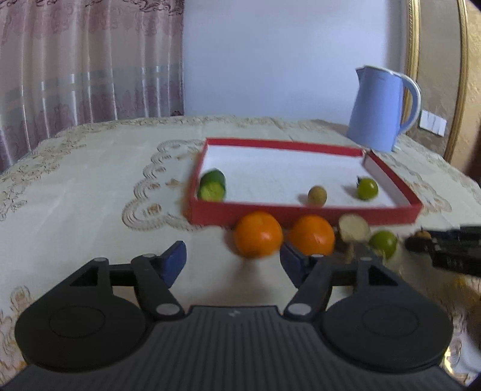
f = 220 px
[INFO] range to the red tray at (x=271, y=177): 337 millimeters
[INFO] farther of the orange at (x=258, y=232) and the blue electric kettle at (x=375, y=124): the blue electric kettle
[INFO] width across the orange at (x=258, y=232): 45 millimeters
